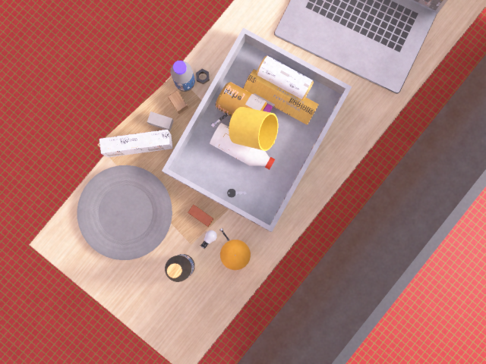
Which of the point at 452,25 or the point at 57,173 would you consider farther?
the point at 57,173

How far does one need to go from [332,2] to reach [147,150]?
1.960 ft

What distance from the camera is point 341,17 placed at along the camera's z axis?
175.5 cm

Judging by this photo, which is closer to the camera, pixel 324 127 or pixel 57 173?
pixel 324 127

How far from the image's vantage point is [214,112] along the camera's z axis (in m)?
1.742

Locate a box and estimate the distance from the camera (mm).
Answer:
(280, 98), 1696 mm

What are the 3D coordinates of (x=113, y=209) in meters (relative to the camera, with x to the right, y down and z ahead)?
(-0.321, 0.069, 1.721)

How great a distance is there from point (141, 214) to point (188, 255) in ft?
0.510

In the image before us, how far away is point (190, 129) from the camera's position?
166.6cm

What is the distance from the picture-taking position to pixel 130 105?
252.8 centimetres

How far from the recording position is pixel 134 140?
1650mm

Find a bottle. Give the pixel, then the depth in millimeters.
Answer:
[240, 150], 1678 millimeters

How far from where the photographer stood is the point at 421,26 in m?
1.754

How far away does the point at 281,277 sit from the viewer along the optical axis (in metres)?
2.484

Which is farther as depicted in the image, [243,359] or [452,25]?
[243,359]

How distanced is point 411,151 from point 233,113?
40.67 inches

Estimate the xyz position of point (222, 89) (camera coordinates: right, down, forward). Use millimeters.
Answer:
(-52, -234, 1747)

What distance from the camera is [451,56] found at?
2549mm

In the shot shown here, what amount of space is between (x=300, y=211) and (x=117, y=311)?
513 millimetres
